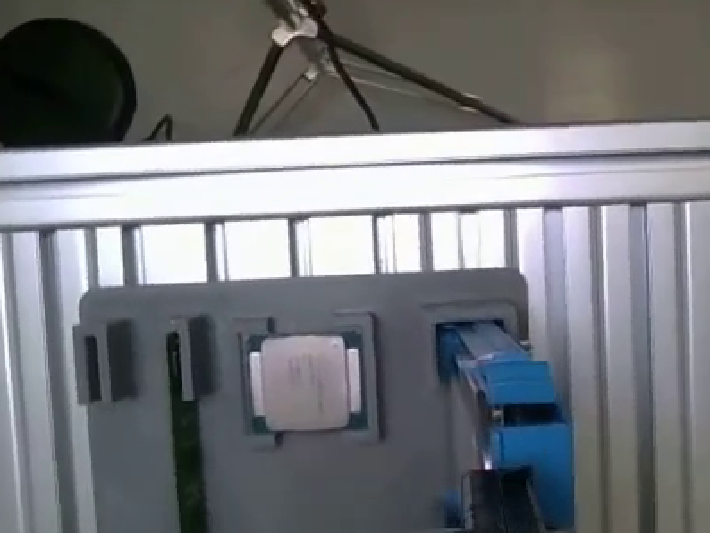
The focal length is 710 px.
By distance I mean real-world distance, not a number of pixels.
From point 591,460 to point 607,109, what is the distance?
905mm

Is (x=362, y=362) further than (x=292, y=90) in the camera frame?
No

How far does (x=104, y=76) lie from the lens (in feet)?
3.868

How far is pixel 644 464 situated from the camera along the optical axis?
1.048ft

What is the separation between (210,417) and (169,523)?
5.4 cm

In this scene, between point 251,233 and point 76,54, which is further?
point 76,54

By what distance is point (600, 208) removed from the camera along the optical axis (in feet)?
1.056

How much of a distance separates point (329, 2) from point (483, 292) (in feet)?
3.110

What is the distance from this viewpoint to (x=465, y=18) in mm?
1132

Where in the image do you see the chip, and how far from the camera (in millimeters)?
[304, 381], 316 millimeters

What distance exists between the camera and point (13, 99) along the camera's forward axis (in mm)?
1189

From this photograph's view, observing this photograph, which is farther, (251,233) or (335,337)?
(251,233)

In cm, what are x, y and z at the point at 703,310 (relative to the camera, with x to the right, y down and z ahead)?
(16.4, 2.0, 31.6)

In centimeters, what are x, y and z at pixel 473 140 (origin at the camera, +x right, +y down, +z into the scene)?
(5.6, -5.9, 32.9)

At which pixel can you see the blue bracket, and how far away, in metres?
(514, 401), 0.180 metres

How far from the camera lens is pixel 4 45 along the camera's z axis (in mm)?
1191

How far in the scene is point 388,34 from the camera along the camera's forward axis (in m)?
1.146

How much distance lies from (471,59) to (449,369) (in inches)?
35.85

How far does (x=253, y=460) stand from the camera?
333 mm
